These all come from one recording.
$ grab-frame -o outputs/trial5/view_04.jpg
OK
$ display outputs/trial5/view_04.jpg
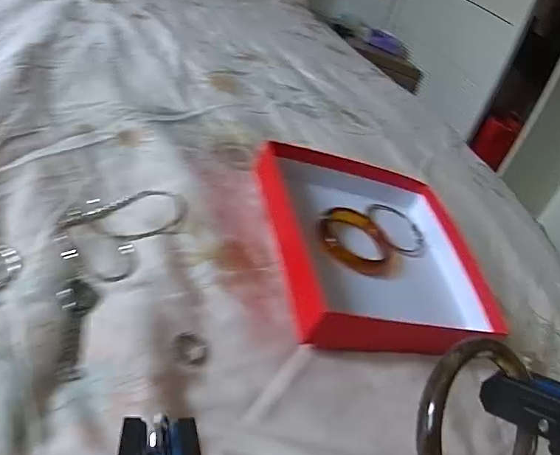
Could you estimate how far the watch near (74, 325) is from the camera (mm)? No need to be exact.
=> The watch near (74, 325) is at a depth of 261mm.
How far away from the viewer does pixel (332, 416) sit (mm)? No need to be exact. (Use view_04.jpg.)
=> Measured from the camera, pixel (332, 416) is 282mm away.
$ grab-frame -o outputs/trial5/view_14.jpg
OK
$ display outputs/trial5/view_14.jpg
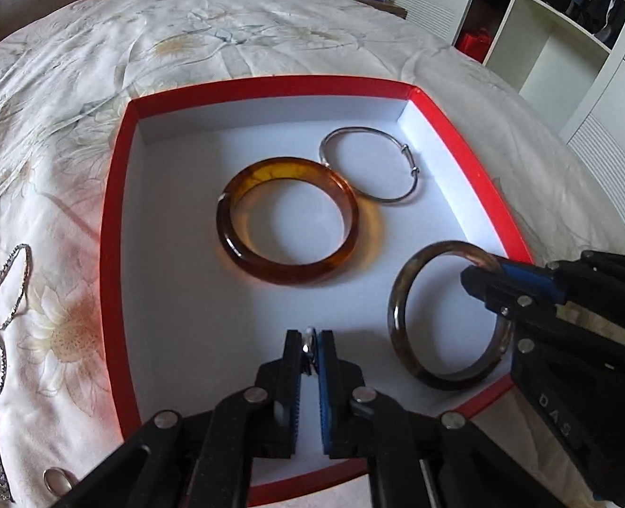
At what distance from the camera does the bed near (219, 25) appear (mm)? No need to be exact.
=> The bed near (219, 25) is at a depth of 329mm.
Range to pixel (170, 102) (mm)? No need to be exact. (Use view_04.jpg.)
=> From the lens, pixel (170, 102) is about 527mm away.
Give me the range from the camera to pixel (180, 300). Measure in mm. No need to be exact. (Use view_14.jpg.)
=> Pixel (180, 300) lies at roughly 123mm from the camera.
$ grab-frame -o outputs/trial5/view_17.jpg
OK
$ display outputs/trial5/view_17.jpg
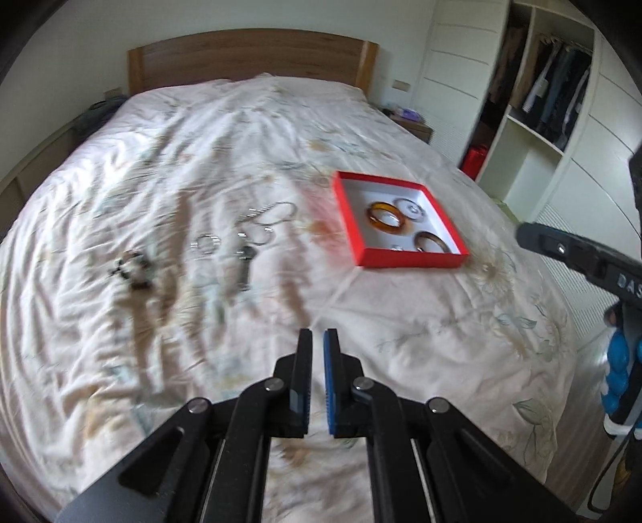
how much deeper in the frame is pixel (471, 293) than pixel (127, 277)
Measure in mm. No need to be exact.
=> The difference in camera distance, pixel (471, 293) minus pixel (127, 277), is 100mm.
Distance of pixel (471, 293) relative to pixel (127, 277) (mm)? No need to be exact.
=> The distance of pixel (127, 277) from pixel (471, 293) is about 521mm.
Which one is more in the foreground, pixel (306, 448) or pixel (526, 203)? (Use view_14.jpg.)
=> Between pixel (306, 448) and pixel (526, 203), the one more in the foreground is pixel (306, 448).
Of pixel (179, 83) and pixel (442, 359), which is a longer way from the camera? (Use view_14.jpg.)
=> From the camera's viewpoint, the farther of pixel (179, 83) and pixel (442, 359) is pixel (179, 83).
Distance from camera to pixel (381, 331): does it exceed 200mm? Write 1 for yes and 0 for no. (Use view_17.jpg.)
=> 1
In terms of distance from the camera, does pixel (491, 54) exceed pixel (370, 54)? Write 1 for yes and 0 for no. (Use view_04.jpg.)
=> 0
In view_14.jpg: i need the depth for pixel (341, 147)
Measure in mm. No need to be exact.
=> The range from the camera to pixel (341, 147) is 188mm.
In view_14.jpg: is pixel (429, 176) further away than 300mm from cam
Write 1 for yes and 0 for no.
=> 0
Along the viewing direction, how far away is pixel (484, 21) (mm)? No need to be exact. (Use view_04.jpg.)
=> The picture puts pixel (484, 21) at a depth of 1586mm.
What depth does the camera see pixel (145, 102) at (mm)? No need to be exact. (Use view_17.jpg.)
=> The range from the camera to pixel (145, 102) is 890mm.
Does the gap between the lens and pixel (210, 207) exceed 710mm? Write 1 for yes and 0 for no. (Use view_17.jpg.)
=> 0
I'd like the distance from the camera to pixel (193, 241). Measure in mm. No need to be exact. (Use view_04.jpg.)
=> Looking through the camera, pixel (193, 241) is about 346mm away.
